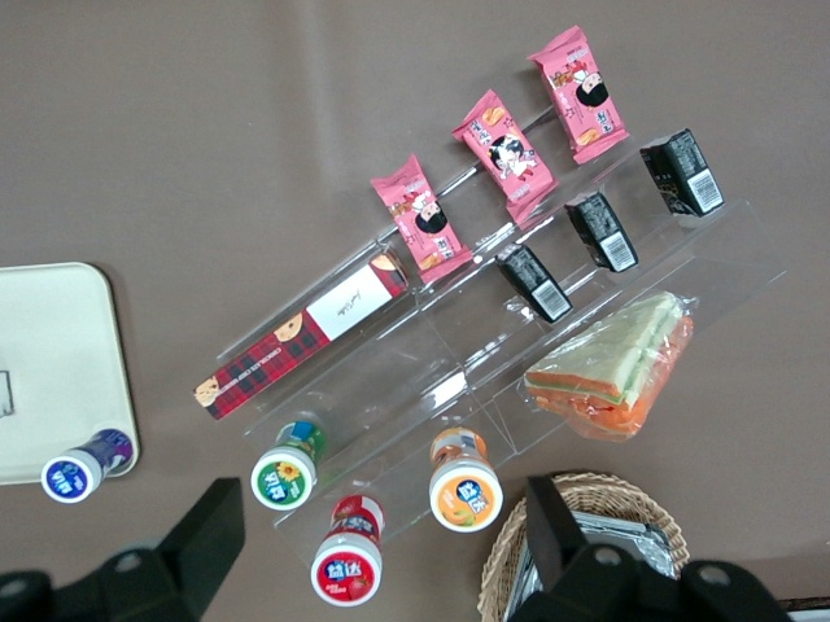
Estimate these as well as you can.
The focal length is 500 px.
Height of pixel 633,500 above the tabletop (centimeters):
5
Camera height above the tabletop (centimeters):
58
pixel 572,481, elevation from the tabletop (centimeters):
3
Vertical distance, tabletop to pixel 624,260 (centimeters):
14
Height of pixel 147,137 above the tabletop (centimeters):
0
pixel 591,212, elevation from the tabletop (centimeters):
14
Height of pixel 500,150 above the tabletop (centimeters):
7
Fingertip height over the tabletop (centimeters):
44
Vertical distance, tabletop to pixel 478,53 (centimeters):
0
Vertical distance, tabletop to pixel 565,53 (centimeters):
6
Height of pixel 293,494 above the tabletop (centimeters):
17
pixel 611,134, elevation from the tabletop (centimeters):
6
